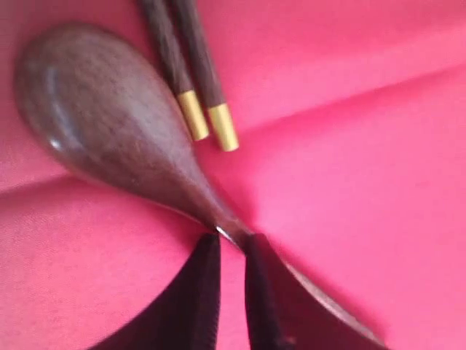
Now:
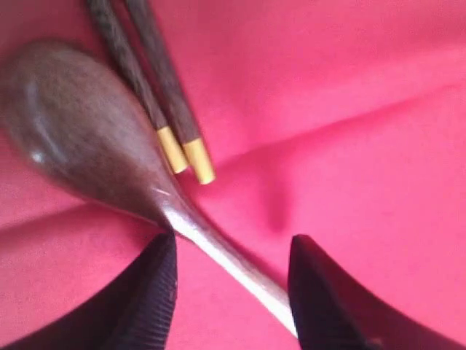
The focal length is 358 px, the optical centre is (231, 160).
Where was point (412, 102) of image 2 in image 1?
[445, 75]
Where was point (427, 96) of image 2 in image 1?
[458, 70]
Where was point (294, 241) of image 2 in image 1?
on the gripper
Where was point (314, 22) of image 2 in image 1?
out of view
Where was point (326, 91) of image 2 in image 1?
[365, 59]
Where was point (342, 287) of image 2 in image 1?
on the gripper
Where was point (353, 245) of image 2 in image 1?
[384, 218]
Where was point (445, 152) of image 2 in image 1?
out of view
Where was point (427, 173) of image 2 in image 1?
[456, 147]
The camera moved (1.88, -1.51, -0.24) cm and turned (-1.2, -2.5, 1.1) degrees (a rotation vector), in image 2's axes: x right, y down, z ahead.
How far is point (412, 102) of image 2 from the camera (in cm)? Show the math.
Match in image 1: (445, 75)
Lens distortion: small
Without the rotation = (445, 75) rotated by (1.2, 2.5, -1.1) degrees = (466, 60)
Shift in x = 466 − 412 = 54 px
Pixels from centre = 466 − 231 = 235 px
Depth = (focal length × move right − pixels from centre × move ahead) / shift = (358 × 1.88 − 235 × (-0.24)) / 54 = (673.04 − (-56.4)) / 54 = 729.44 / 54 = 13.5 cm
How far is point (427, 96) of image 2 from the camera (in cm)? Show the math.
Match in image 1: (458, 70)
Lens distortion: small
Without the rotation = (458, 70) rotated by (1.2, 2.5, -1.1) degrees = (480, 55)
Shift in x = 480 − 427 = 53 px
Pixels from centre = 480 − 231 = 249 px
Depth = (focal length × move right − pixels from centre × move ahead) / shift = (358 × 1.88 − 249 × (-0.24)) / 53 = (673.04 − (-59.76)) / 53 = 732.8 / 53 = 13.8 cm
